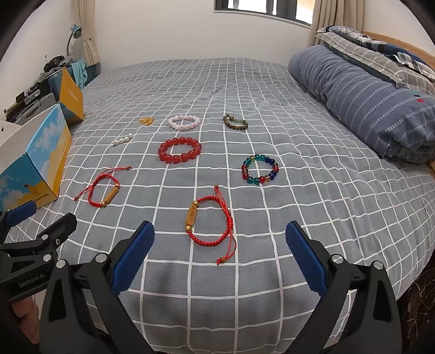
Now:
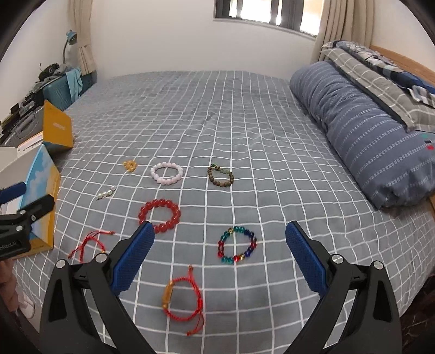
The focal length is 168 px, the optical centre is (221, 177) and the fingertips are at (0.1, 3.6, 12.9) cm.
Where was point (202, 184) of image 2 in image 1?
[219, 128]
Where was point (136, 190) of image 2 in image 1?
[155, 135]
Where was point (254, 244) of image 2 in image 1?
[276, 168]
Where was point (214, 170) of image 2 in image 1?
[229, 119]
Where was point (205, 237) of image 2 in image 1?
[228, 163]
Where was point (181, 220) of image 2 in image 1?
[202, 152]
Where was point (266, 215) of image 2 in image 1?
[282, 150]
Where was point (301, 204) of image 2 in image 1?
[312, 144]
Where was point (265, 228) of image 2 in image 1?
[284, 158]
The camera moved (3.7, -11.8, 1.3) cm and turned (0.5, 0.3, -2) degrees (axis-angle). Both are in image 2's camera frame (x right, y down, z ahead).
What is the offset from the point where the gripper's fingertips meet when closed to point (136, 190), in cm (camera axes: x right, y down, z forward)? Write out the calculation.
Same point in image 1: (155, 135)
Lens distortion: too large to triangulate
Estimated depth: about 31.5 cm
Right of the camera: about -17.7 cm
Down from the camera: about 2.7 cm
Offset = (right, down, depth) - fingertips = (-17.7, 2.7, 31.5) - (0.1, 3.6, 12.9) = (-17.8, -0.9, 18.6) cm
Between the fingers? no
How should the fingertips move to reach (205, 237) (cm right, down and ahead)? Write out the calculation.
Same point in image 1: (228, 163)
Lens distortion: small
Without the rotation = (228, 163) rotated by (-0.5, -0.3, 2) degrees = (228, 165)
Disparity in y = 165 - 237 = -72 px
Pixels from centre = 165 - 177 = -12 px
Depth = (focal length * move down - pixels from centre * move ahead) / disparity = (168 * (-11.8) - (-12) * 1.3) / (-72) = (-1982.4 - (-15.6)) / (-72) = -1966.8 / (-72) = 27.3 cm
Right of the camera: about -2.7 cm
Down from the camera: about 10.2 cm
Offset = (right, down, depth) - fingertips = (-2.7, 10.2, 27.3) - (0.1, 3.6, 12.9) = (-2.8, 6.6, 14.4) cm
Between the fingers? no
